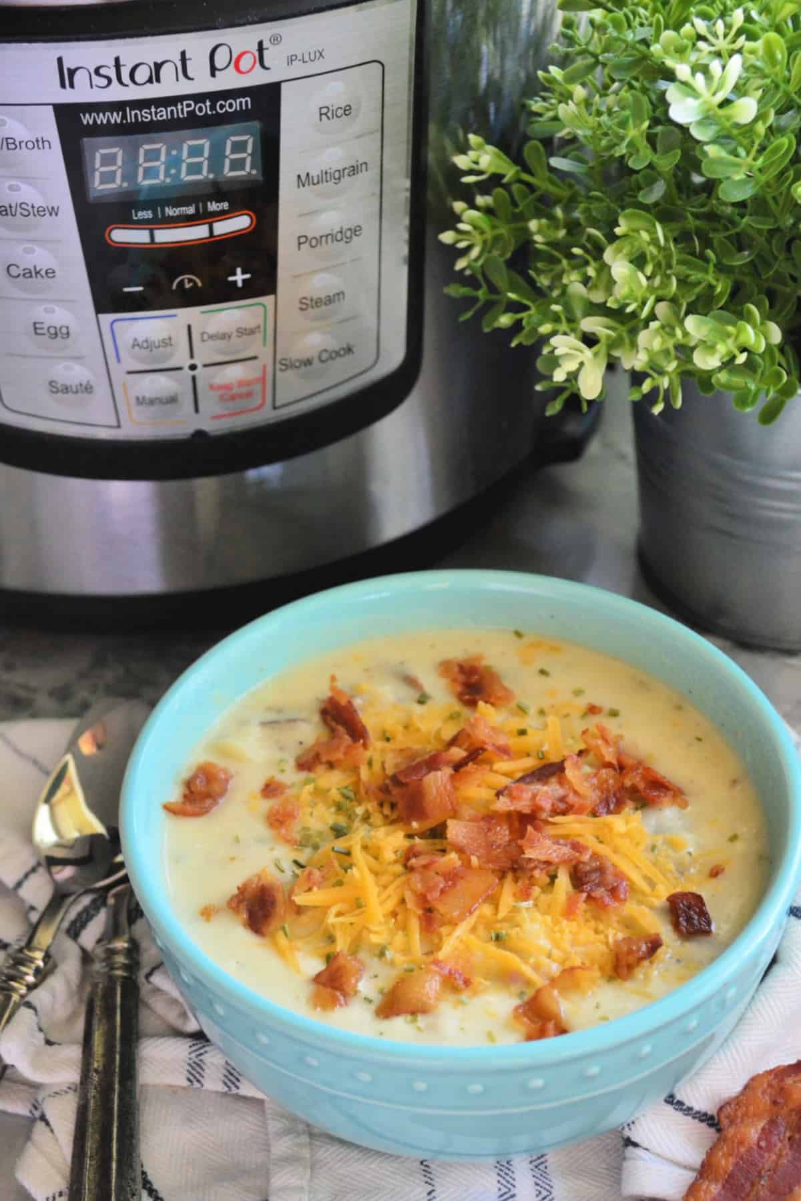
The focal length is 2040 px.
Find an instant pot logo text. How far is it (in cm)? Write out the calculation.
Position in the image: (163, 69)
Endpoints: (60, 78), (267, 57)
Size in pixels = sqrt((267 - 60)**2 + (78 - 57)**2) = 208 px
Physical size ~ 5.6 cm
Distance from the camera = focal length * physical size / size in pixels = 2040 * 5.6 / 208 = 54.9 cm
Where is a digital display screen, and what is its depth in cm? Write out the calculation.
Position in the image: (173, 162)
Endpoints: (87, 172), (259, 153)
Size in pixels = sqrt((259 - 87)**2 + (172 - 153)**2) = 173 px
Physical size ~ 4.9 cm
Distance from the camera = focal length * physical size / size in pixels = 2040 * 4.9 / 173 = 57.8 cm
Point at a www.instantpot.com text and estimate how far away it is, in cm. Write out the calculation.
Position in the image: (166, 111)
Endpoints: (81, 119), (250, 102)
Size in pixels = sqrt((250 - 81)**2 + (119 - 102)**2) = 170 px
Physical size ~ 4.7 cm
Distance from the camera = focal length * physical size / size in pixels = 2040 * 4.7 / 170 = 56.4 cm
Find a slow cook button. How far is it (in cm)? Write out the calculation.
Position in the image: (315, 355)
Endpoints: (279, 367), (353, 345)
Size in pixels = sqrt((353 - 279)**2 + (367 - 345)**2) = 77 px
Physical size ~ 2.4 cm
Distance from the camera = focal length * physical size / size in pixels = 2040 * 2.4 / 77 = 63.6 cm
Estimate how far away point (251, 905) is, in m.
0.555
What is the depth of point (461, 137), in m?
0.621
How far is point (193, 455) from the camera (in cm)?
63.6
